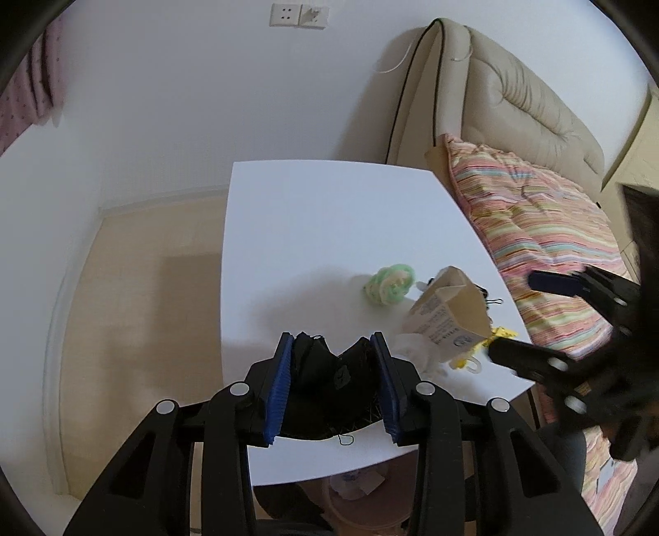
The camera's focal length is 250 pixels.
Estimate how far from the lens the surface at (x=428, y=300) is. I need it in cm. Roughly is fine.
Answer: Maybe 19 centimetres.
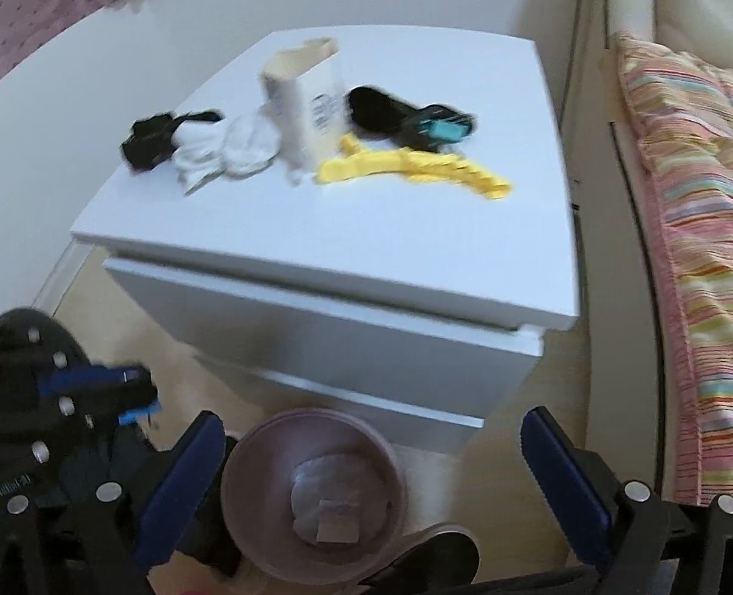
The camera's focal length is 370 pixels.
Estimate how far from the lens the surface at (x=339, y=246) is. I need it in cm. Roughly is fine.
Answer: Maybe 18 centimetres.
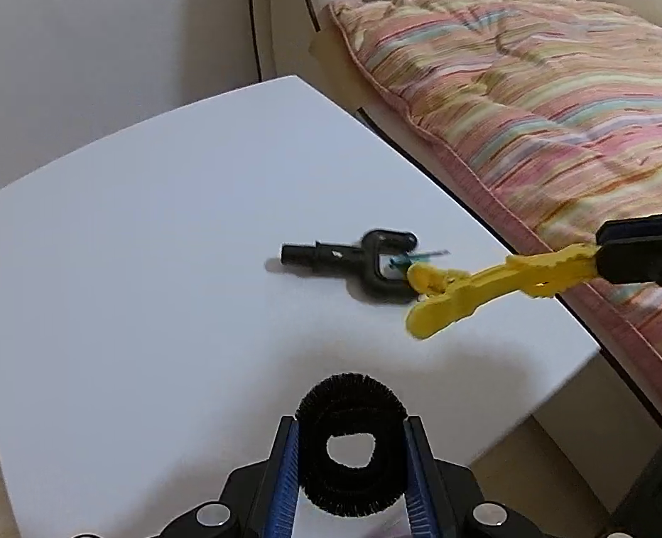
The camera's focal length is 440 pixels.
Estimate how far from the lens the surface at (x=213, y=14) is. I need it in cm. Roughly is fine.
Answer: Maybe 81 centimetres.
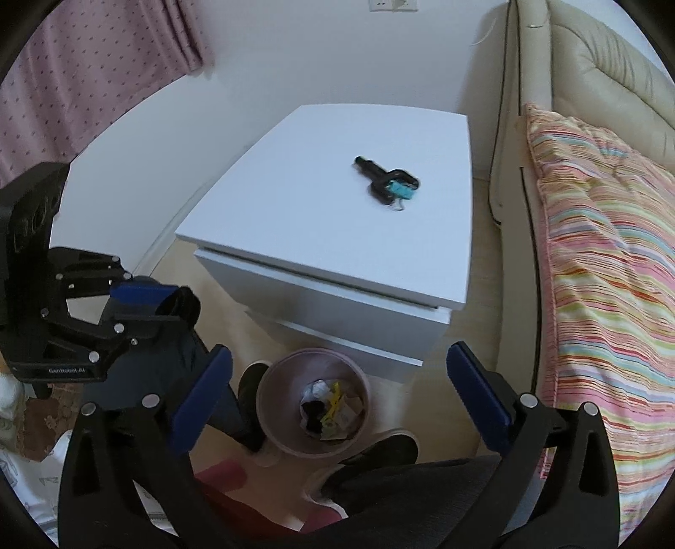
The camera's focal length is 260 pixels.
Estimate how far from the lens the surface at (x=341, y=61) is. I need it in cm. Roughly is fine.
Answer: Maybe 77 centimetres.
